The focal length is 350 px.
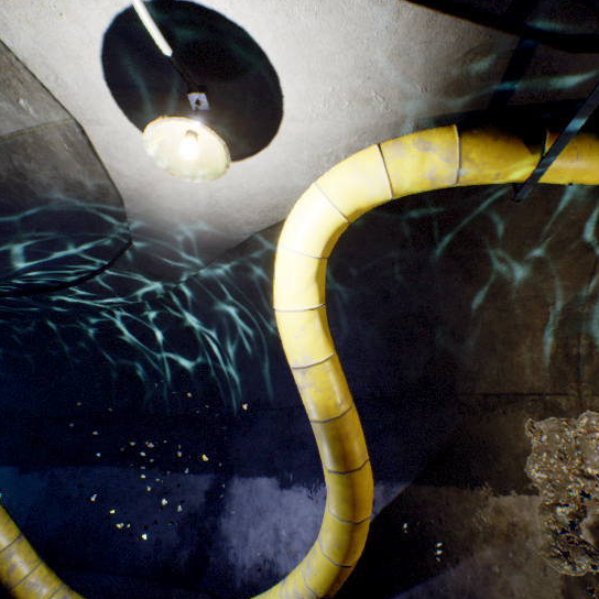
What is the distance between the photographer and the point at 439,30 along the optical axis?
1.90 meters

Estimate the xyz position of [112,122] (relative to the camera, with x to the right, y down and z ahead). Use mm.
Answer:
(-1310, -1244, 2548)

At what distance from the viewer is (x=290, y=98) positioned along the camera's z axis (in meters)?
2.31

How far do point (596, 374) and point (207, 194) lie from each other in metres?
4.36

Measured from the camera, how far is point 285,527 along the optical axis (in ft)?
15.1

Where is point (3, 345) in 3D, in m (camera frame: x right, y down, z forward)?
(-5.86, 0.91, 7.22)

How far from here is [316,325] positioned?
112 inches

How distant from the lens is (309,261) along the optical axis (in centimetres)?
272

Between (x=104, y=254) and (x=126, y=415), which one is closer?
(x=104, y=254)

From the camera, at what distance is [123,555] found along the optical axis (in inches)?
241

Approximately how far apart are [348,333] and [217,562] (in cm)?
410

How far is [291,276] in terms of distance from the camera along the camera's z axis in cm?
275

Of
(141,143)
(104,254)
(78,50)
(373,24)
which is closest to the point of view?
(373,24)

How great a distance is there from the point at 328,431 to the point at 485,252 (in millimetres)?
2286

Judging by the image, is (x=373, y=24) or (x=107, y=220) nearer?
(x=373, y=24)

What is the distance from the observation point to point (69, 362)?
7.26m

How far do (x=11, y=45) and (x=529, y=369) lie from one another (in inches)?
194

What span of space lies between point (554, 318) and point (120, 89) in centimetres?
433

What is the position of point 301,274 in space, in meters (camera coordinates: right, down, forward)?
(0.02, -0.19, 2.74)

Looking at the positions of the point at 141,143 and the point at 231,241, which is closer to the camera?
the point at 141,143

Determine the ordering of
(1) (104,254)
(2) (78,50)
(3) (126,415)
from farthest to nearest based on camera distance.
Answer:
1. (3) (126,415)
2. (1) (104,254)
3. (2) (78,50)

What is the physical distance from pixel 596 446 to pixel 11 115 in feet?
19.1

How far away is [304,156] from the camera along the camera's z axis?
9.04ft
